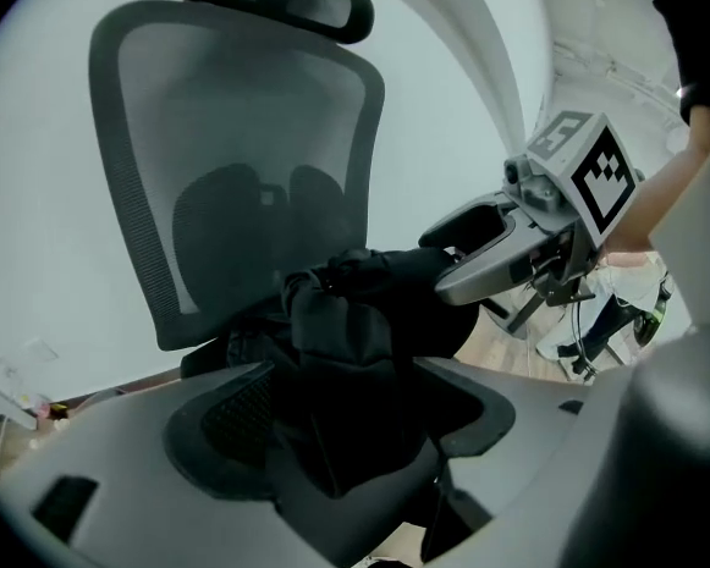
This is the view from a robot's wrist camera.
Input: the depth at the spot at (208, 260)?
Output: I'd estimate 0.221 meters.
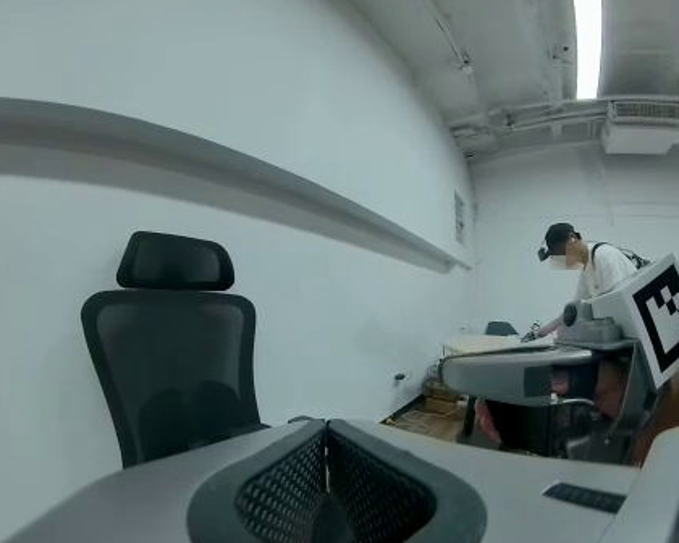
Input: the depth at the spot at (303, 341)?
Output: I'd estimate 1.042 meters.
